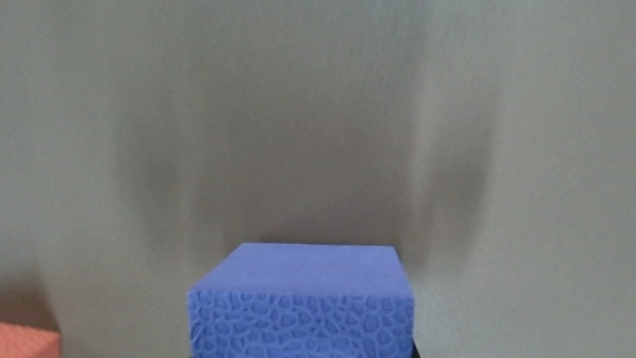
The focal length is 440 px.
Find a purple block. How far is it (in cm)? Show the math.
Location: (302, 326)
Opposite edges: (193, 356), (409, 356)
Apparent span = 409 - 193 = 216 px
True span: about 5.9 cm
Depth = focal length * true span / apparent span = 440 * 5.9 / 216 = 12.0 cm
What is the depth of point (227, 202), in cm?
17.4
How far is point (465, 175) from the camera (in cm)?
16.8
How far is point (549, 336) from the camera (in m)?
0.179
